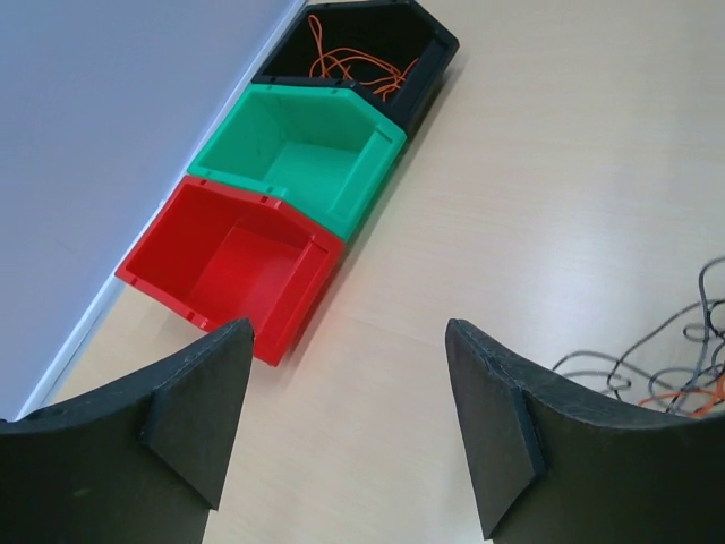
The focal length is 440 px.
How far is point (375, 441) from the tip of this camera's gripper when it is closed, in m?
0.201

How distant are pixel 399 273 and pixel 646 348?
18.6cm

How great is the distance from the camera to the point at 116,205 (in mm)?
539

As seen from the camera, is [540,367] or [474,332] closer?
[540,367]

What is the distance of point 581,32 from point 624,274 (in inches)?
10.28

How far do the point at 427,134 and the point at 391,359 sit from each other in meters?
0.230

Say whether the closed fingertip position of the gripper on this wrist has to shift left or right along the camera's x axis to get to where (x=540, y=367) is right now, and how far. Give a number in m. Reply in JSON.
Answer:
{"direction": "right", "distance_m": 0.045}

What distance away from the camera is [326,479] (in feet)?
1.059

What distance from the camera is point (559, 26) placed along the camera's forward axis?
434 mm

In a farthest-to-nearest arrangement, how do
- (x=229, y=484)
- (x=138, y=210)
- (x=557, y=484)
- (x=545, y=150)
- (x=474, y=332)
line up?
(x=138, y=210), (x=545, y=150), (x=229, y=484), (x=474, y=332), (x=557, y=484)

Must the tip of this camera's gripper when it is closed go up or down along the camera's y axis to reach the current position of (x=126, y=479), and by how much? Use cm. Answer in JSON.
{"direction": "down", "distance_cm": 1.7}

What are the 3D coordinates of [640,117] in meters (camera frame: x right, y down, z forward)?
(0.222, -0.130, 0.354)

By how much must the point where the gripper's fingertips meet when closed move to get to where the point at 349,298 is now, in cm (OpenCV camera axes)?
(-0.8, 0.1, 23.8)

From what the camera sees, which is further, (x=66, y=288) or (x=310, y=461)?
(x=66, y=288)

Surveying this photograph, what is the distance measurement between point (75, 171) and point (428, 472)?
486mm

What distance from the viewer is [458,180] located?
0.398m

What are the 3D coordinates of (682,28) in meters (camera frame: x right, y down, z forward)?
(0.271, -0.213, 0.376)

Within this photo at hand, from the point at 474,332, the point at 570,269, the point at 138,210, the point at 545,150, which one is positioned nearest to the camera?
the point at 474,332

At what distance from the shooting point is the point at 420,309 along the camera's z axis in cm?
35.5

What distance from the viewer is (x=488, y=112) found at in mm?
421

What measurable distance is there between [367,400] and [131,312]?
1.036 ft

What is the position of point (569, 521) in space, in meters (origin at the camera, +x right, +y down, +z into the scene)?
(0.031, 0.037, 0.066)

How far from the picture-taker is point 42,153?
0.462 meters

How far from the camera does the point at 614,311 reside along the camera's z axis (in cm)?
29.7

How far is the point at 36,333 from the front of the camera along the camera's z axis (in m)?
0.497

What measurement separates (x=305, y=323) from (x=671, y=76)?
0.368 meters

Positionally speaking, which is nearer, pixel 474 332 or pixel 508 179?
pixel 474 332
